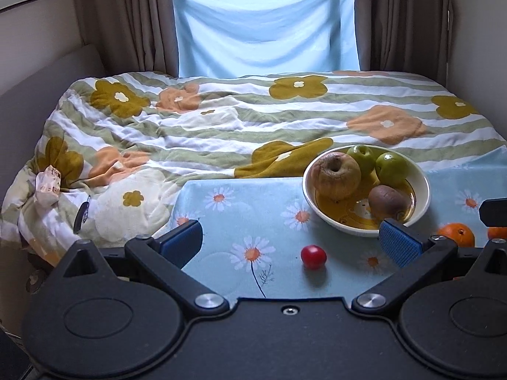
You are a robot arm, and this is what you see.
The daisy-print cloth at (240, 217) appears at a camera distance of 40.9 cm.
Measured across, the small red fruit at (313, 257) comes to 3.2 cm.
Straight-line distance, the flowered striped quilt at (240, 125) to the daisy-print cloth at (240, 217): 65.1 cm.
